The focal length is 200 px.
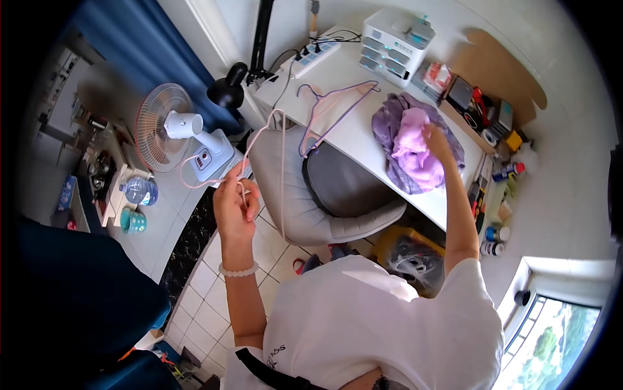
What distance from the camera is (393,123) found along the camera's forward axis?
0.56 m

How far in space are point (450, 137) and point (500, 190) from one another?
1.035ft

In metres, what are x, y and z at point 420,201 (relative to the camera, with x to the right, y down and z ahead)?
(0.326, 0.018, 0.595)

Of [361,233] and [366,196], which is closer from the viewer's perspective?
[361,233]

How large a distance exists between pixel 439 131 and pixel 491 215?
1.541 feet

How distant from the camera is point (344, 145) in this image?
2.081 ft

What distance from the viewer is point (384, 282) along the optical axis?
1.225 ft

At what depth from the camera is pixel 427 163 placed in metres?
0.55

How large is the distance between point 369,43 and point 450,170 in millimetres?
502

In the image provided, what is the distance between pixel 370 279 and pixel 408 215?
1028mm

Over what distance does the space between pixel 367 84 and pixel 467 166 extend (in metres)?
0.49

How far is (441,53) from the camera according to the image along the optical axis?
560 mm

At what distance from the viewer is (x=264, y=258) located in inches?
54.23

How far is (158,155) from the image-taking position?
621 millimetres

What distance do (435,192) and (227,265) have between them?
0.62m

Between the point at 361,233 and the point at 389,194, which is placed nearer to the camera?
the point at 361,233

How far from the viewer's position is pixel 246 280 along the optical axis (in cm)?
28.9

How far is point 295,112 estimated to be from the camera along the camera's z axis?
2.137ft

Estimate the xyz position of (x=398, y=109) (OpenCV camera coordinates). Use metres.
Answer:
(0.250, -0.279, 0.567)

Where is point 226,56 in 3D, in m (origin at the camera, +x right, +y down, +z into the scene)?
(-0.346, -0.508, 0.535)
